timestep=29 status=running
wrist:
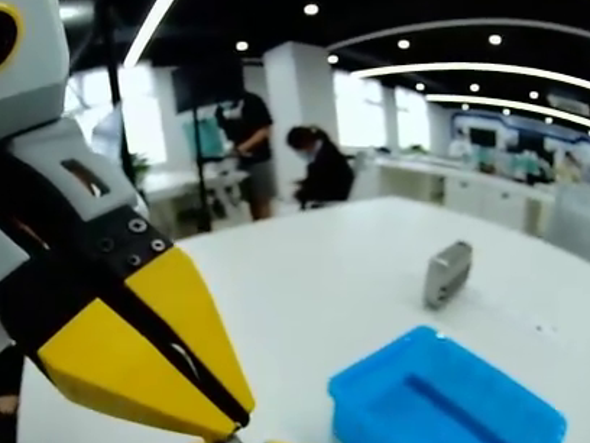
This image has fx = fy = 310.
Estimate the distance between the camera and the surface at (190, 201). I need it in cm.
242.4cm
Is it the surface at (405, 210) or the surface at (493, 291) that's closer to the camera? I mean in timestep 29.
the surface at (493, 291)
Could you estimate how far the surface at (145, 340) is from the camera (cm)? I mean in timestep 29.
5.9cm
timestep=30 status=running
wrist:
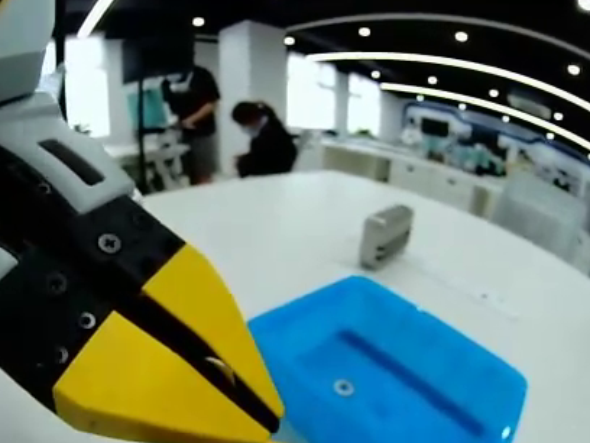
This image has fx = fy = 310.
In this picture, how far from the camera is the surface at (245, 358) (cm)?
6.1cm
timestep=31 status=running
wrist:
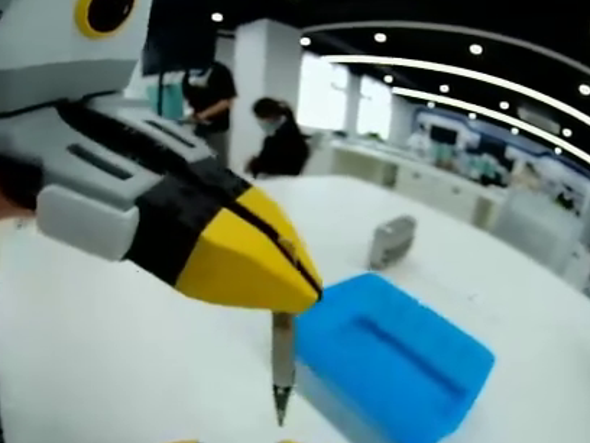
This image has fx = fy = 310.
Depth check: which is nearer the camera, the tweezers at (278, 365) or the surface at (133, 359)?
the tweezers at (278, 365)
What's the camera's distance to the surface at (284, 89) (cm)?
398.0cm
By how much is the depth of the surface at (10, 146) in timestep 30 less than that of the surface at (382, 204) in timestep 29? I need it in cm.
94.2cm
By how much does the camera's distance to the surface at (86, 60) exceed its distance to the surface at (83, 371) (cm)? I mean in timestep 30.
269.4cm
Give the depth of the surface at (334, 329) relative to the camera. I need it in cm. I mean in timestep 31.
30.4cm
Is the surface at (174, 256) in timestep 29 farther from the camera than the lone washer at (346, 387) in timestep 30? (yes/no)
no
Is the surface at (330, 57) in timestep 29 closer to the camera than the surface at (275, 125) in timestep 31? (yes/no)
no
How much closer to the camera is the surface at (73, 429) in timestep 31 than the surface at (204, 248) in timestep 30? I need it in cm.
27.2cm
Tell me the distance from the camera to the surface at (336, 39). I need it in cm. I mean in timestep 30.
430.7cm
